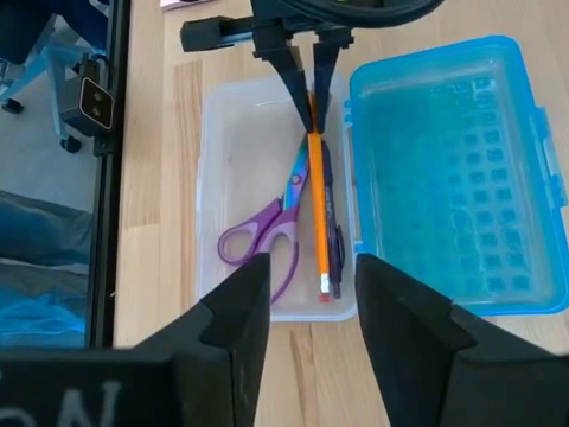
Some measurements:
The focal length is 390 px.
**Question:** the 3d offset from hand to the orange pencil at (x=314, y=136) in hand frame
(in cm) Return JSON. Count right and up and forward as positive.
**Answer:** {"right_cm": 2.3, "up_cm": 0.2, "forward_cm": 23.6}

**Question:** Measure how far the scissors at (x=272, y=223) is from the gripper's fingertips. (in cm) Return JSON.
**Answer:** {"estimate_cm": 23.5}

